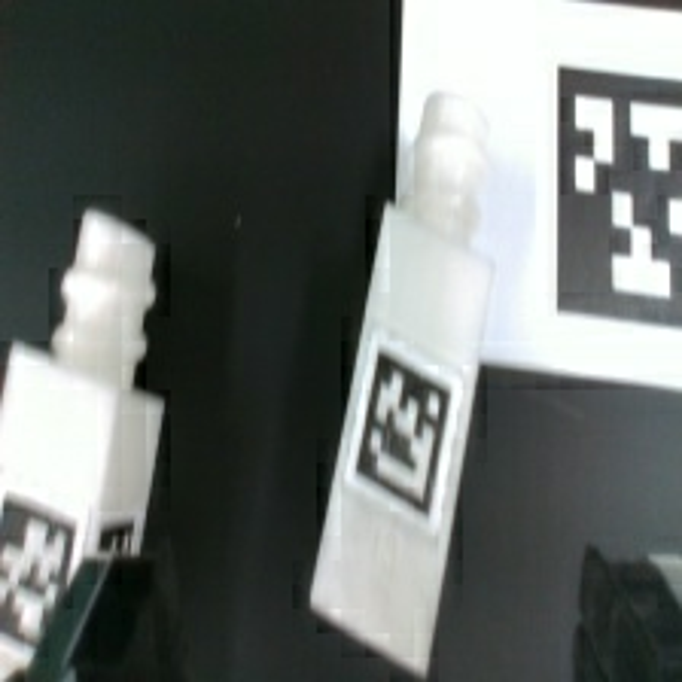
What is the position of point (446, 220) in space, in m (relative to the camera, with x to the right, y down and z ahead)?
(0.027, -0.018, 0.131)

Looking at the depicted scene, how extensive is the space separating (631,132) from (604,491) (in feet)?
0.221

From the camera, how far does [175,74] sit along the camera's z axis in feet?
0.546

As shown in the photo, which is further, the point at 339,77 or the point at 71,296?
the point at 339,77

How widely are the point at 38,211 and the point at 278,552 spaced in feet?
0.343

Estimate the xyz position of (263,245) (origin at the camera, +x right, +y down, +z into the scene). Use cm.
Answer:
(-2.7, -1.7, 16.0)

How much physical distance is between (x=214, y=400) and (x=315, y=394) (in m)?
0.033

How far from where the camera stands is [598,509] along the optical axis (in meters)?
0.149

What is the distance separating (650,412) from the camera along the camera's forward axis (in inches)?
5.94

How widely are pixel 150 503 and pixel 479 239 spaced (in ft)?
0.381

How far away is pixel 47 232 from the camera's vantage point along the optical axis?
0.533 ft

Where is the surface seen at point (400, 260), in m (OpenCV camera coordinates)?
(0.014, -0.011, 0.127)

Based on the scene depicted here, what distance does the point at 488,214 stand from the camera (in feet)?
0.519

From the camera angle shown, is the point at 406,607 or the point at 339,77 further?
the point at 339,77

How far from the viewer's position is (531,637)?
0.146m

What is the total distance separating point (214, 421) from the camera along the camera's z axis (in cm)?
15.5

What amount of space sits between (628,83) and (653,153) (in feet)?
0.050

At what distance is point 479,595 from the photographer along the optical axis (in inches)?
5.80

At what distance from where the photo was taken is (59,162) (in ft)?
0.540

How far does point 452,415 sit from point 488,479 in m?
0.035

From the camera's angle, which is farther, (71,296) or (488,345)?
(488,345)
